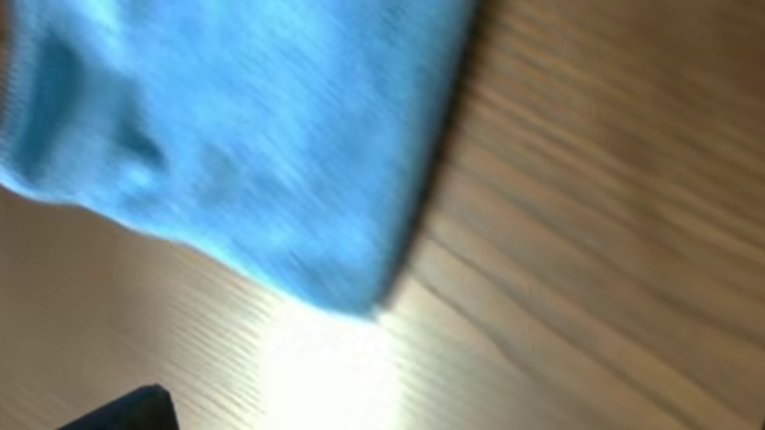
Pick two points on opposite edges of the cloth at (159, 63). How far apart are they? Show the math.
Physical span ~ 16.1 cm
Edges: (11, 17), (432, 149)
Span in the image = sqrt((432 - 11)**2 + (149 - 17)**2) = 441 px
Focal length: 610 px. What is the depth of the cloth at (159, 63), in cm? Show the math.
Distance from the camera = focal length * physical span / span in the image = 610 * 16.1 / 441 = 22.3 cm
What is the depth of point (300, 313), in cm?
24.8
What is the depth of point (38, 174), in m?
0.217
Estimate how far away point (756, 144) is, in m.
0.200
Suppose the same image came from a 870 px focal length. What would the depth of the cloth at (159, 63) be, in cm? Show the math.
Distance from the camera = focal length * physical span / span in the image = 870 * 16.1 / 441 = 31.8 cm
